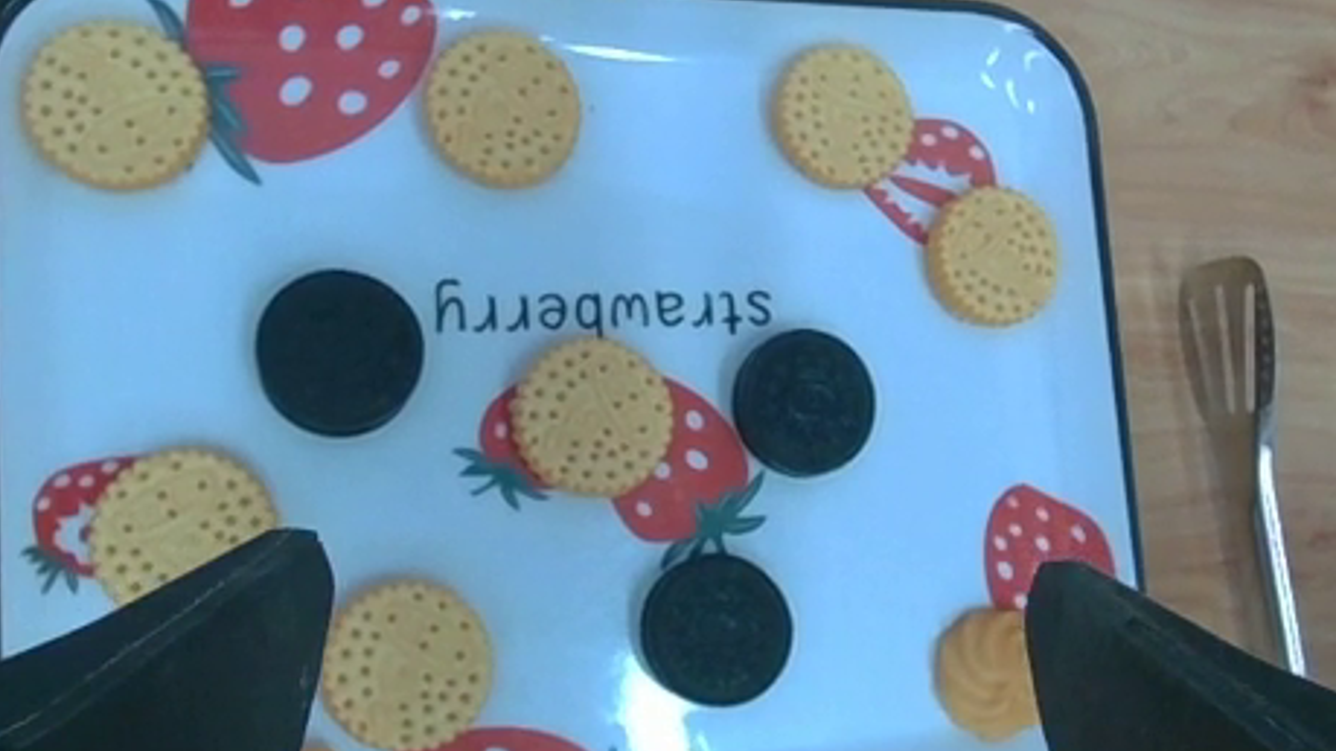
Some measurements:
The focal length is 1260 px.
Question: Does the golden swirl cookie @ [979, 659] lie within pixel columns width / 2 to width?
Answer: yes

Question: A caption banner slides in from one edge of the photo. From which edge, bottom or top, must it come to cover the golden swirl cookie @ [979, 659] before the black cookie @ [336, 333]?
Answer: bottom

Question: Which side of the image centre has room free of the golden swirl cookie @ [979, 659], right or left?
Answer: left

